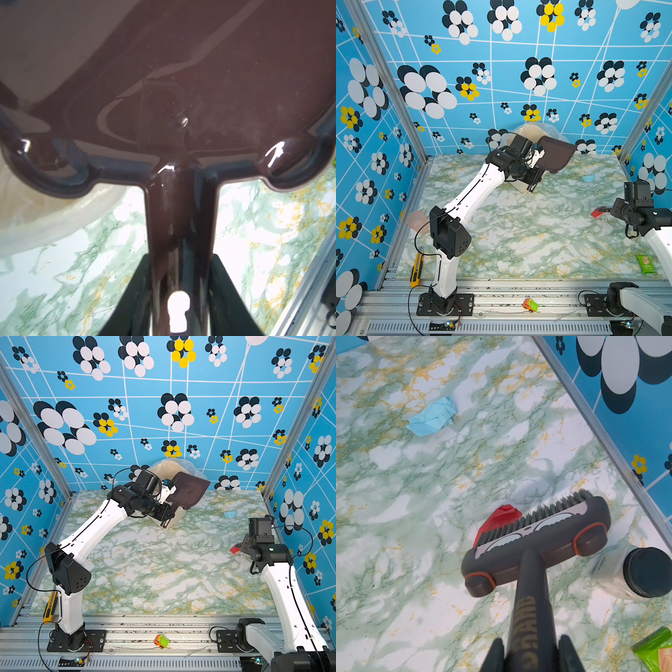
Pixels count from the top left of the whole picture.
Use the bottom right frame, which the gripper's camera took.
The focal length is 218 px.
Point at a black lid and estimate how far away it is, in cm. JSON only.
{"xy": [634, 576], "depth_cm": 19.6}
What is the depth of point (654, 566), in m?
0.198
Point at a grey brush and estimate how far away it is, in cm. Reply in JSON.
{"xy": [535, 543], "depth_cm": 16.2}
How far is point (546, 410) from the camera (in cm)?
36.4
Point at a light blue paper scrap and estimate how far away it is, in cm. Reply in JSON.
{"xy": [432, 418], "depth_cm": 33.9}
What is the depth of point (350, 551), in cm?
30.3
